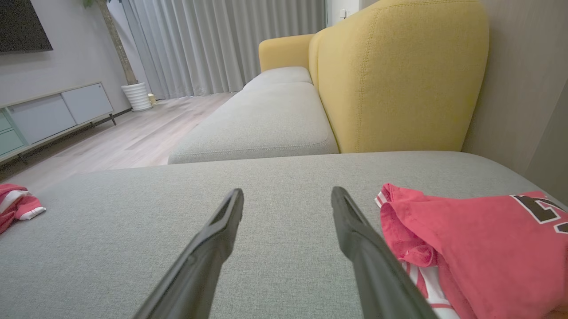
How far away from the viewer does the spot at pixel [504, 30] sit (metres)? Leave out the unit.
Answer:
0.428
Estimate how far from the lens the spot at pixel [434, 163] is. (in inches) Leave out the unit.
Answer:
16.1
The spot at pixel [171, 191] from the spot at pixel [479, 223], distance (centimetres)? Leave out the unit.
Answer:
45.0
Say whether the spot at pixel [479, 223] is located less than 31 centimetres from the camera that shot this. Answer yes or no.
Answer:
Yes.
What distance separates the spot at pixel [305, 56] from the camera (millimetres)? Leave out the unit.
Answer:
2538
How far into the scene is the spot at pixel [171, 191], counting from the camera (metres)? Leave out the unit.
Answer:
0.399
